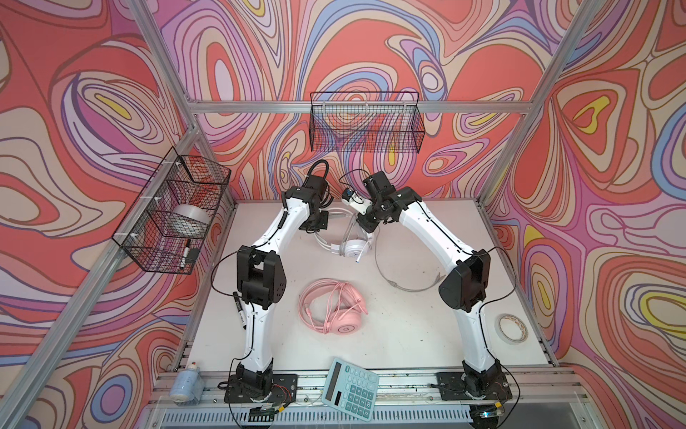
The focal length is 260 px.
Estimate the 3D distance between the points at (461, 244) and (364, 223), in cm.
30.5
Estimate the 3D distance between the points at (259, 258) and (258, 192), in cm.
73.0
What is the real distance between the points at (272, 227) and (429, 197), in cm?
90.9
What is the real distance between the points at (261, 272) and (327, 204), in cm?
35.2
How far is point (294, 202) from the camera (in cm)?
66.8
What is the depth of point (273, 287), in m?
0.56
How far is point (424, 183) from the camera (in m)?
1.23
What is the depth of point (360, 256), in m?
0.81
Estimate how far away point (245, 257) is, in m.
0.55
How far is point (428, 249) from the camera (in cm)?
61.7
